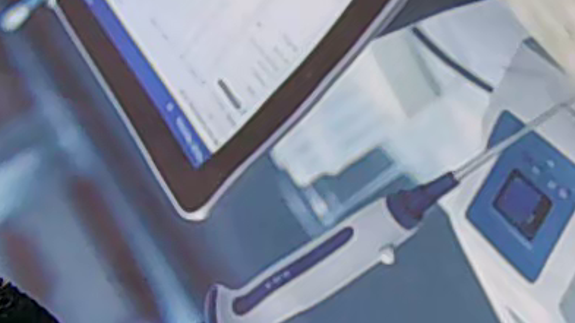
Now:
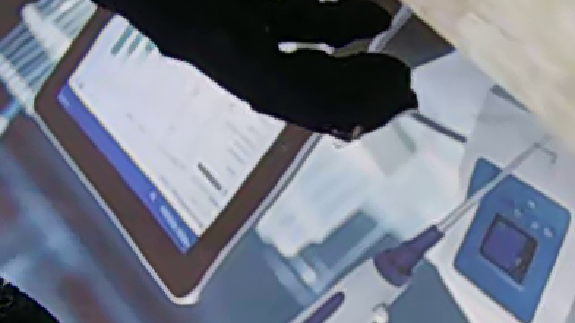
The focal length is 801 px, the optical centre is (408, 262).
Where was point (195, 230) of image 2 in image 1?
[210, 146]
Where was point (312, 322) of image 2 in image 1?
[318, 253]
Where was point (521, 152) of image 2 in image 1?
[547, 110]
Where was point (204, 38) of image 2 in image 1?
moved
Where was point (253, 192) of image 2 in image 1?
[272, 115]
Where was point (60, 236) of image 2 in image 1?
[73, 135]
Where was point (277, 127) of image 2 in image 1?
[302, 53]
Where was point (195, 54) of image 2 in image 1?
moved
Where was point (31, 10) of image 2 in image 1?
out of view
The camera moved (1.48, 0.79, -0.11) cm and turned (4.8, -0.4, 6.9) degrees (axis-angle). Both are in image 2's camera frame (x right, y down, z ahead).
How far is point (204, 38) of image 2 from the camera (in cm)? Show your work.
In image 1: it moved, so can't triangulate
Depth by eye ≈ 27.4 cm
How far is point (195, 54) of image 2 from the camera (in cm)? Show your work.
In image 1: it moved, so can't triangulate
Depth by eye ≈ 27.7 cm
